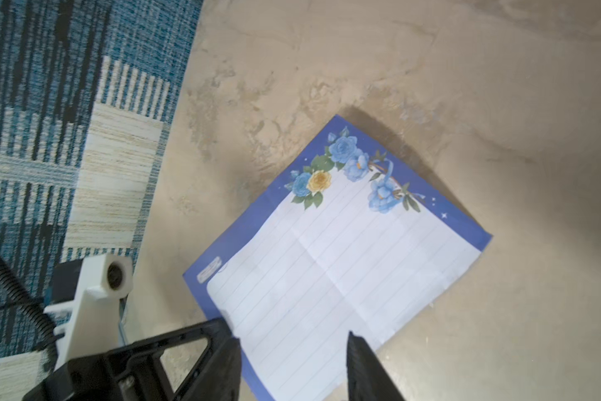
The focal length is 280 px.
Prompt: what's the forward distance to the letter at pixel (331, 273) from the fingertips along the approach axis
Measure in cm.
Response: 9.5 centimetres

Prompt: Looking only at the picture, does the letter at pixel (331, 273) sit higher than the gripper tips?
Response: yes

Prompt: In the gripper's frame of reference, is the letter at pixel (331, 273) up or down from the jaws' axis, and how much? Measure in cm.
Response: down 5.0 centimetres

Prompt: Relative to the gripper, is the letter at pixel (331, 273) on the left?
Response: no

